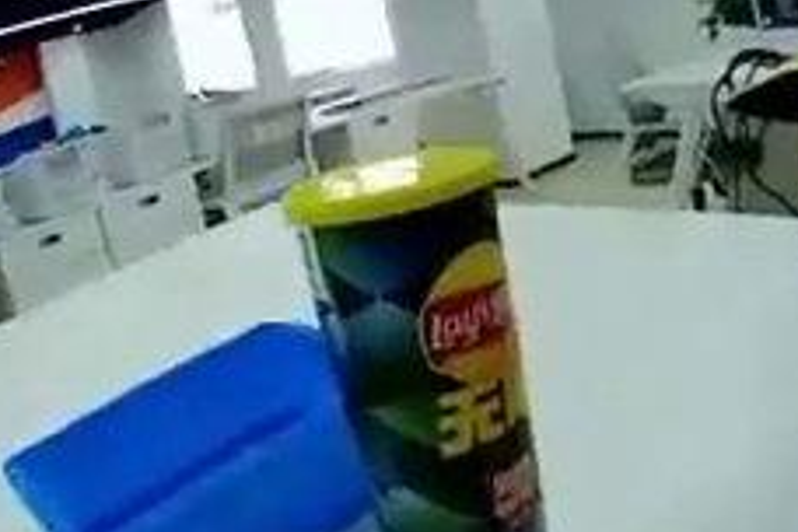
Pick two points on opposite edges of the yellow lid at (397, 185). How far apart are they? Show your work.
Real size ≈ 6.3 cm
Opposite edges: (289, 210), (494, 163)
Size in pixels = √((494 − 289)² + (210 − 163)²) = 210 px
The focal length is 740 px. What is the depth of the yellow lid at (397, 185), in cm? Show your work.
Distance from the camera = focal length × real size ÷ size in pixels = 740 × 6.3 ÷ 210 = 22.2 cm
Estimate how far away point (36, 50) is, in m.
5.781
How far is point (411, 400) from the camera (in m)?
0.235
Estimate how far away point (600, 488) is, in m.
0.396
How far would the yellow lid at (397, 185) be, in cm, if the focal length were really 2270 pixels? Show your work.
Distance from the camera = focal length × real size ÷ size in pixels = 2270 × 6.3 ÷ 210 = 68.1 cm
